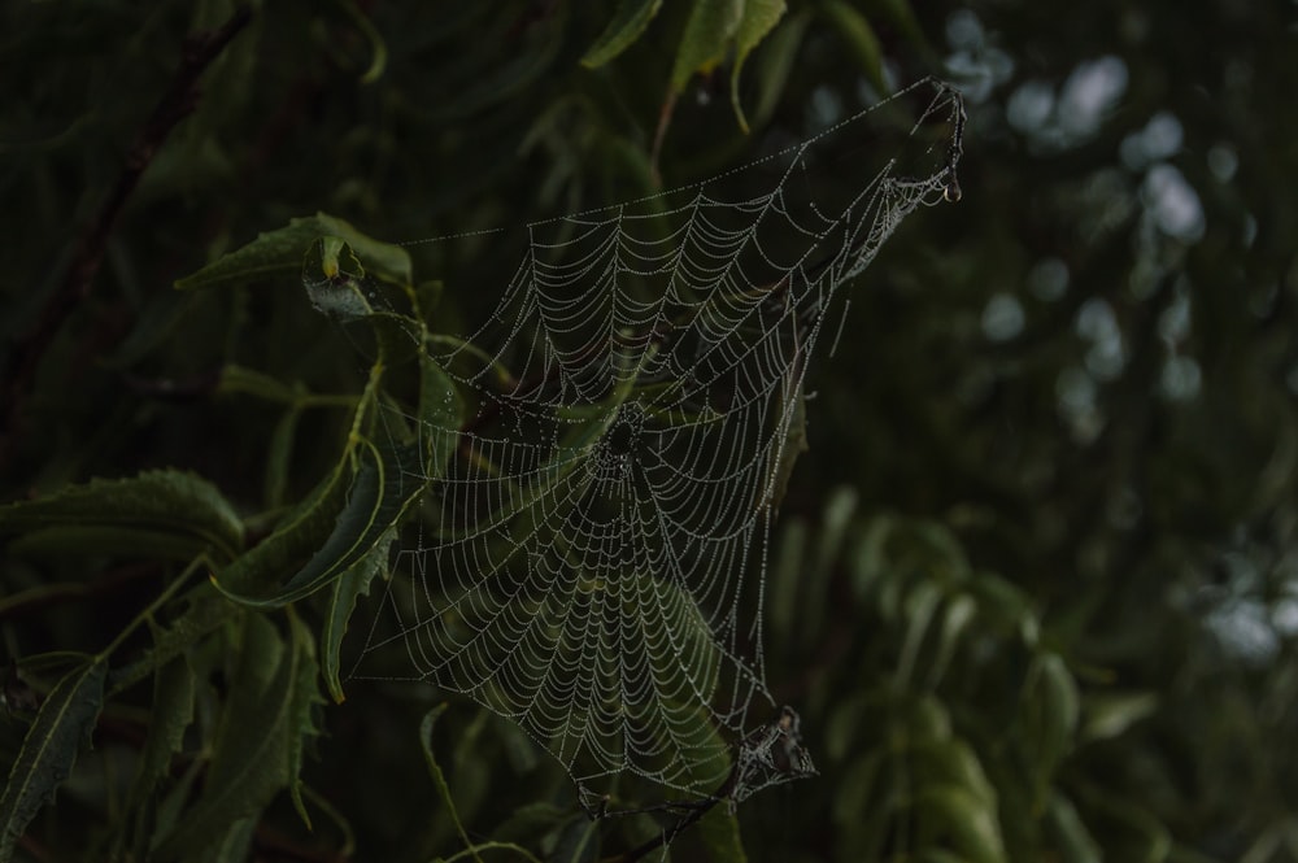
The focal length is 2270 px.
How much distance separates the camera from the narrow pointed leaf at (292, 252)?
0.59 m
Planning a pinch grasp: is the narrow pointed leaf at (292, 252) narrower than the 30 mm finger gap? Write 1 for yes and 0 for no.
1
